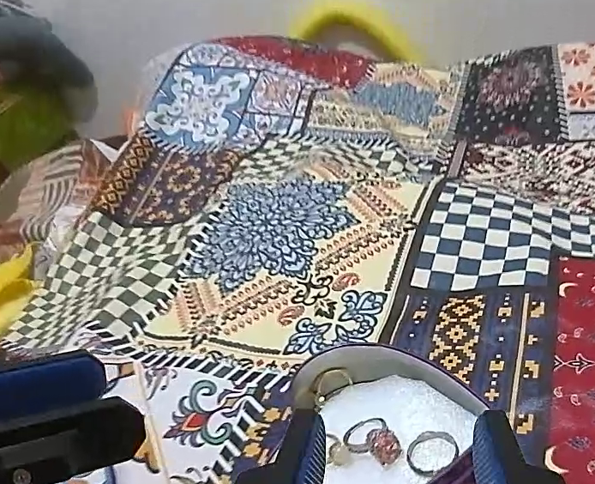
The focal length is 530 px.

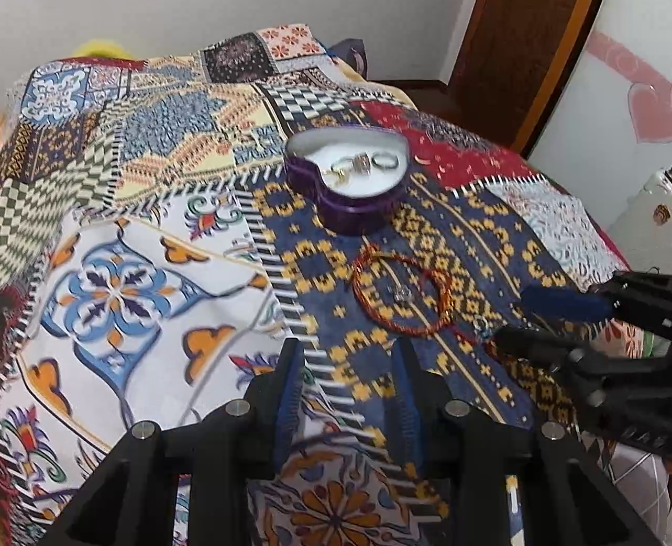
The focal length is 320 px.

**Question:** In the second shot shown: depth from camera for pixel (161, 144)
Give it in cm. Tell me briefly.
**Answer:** The depth at pixel (161, 144) is 26.1 cm.

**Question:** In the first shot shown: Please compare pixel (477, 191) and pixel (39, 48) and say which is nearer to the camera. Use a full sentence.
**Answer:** Of pixel (477, 191) and pixel (39, 48), the camera is closer to pixel (477, 191).

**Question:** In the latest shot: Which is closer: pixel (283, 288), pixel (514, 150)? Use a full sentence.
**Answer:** When pixel (283, 288) and pixel (514, 150) are compared by distance to the camera, the closer is pixel (283, 288).

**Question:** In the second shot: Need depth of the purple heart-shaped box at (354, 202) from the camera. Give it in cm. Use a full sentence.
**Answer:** Relative to the camera, the purple heart-shaped box at (354, 202) sits at a depth of 19.6 cm.

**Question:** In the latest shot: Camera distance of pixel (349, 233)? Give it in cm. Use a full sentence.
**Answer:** Relative to the camera, pixel (349, 233) sits at a depth of 21.6 cm.

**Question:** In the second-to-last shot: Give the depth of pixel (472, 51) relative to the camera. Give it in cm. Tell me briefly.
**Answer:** Looking through the camera, pixel (472, 51) is about 130.3 cm away.

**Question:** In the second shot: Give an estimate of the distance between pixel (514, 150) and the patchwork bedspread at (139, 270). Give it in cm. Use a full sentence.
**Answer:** From pixel (514, 150) to the patchwork bedspread at (139, 270) it is 130.0 cm.

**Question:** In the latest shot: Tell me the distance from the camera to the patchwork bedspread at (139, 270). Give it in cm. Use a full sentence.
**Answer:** Looking through the camera, the patchwork bedspread at (139, 270) is about 16.6 cm away.

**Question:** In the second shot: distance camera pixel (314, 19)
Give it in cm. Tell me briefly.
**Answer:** The z-distance from the camera to pixel (314, 19) is 116.8 cm.

